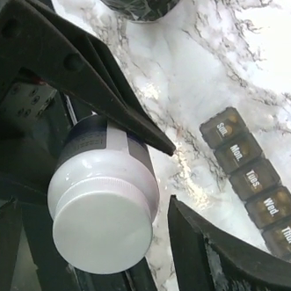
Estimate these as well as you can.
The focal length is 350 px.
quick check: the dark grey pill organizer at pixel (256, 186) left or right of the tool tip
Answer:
Right
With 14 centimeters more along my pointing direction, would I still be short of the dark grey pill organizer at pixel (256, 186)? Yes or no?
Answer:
No
